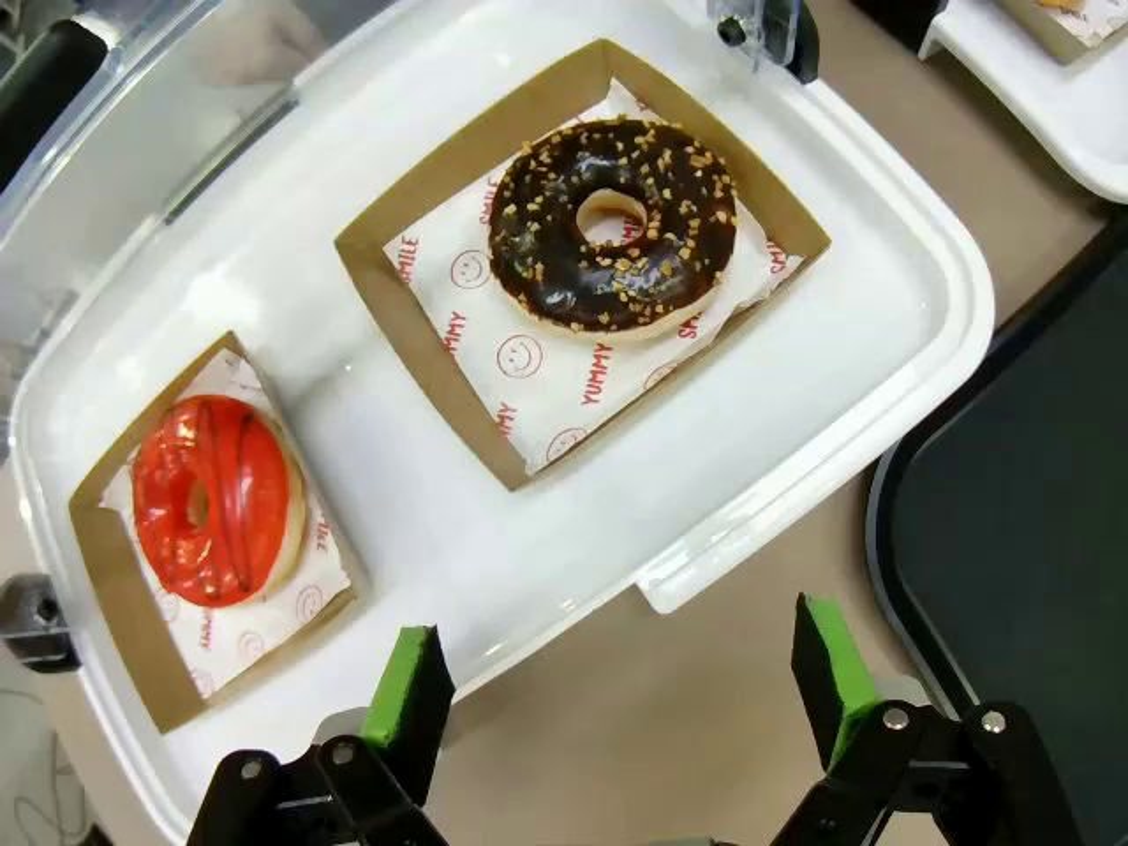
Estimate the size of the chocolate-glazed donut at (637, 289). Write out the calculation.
Actual span ≈ 9.0 cm
Edge pixels: (490, 214), (734, 237)
Span in the image = √((734 - 490)² + (237 - 214)²) = 245 px
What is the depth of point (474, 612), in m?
0.240
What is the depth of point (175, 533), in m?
0.238
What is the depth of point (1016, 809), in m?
0.061
